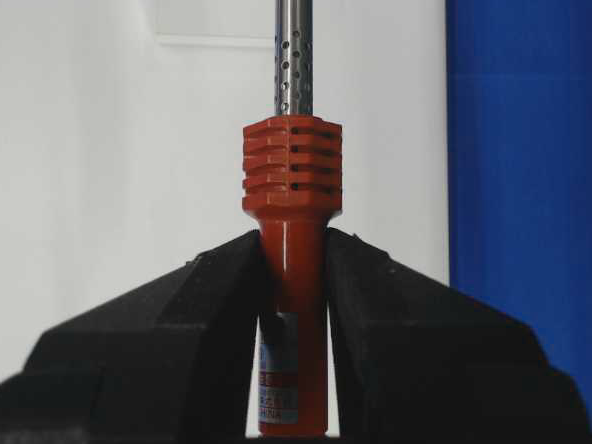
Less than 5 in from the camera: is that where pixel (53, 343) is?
Yep.

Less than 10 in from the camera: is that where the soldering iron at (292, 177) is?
Yep.

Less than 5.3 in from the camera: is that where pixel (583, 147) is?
Nope.

